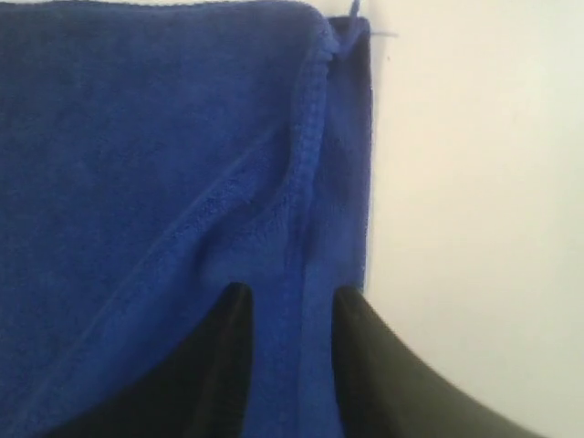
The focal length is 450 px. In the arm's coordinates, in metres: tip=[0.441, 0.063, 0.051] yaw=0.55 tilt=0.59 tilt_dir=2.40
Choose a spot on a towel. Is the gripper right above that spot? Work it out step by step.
Towel: pixel (137, 137)
Going straight down, the gripper lands at: (307, 314)
Error right in the picture ~ -0.069 m
Error up in the picture ~ 0.068 m
Picture right, in the arm's axes = (cos(yaw), sin(yaw)) = (cos(0.55), sin(0.55)) = (0.853, 0.523)
Picture up, in the arm's axes = (-sin(yaw), cos(yaw)) = (-0.523, 0.853)
Move = error right * picture right + error up * picture up = -0.069 * (0.853, 0.523) + 0.068 * (-0.523, 0.853) = (-0.094, 0.022) m
Goal = tip + move = (0.441, 0.063) + (-0.094, 0.022) = (0.347, 0.085) m
Length of the move = sqrt((-0.094)**2 + 0.022**2) = 0.097 m
Lined up (within 0.02 m)? 0.097 >= 0.02, so no
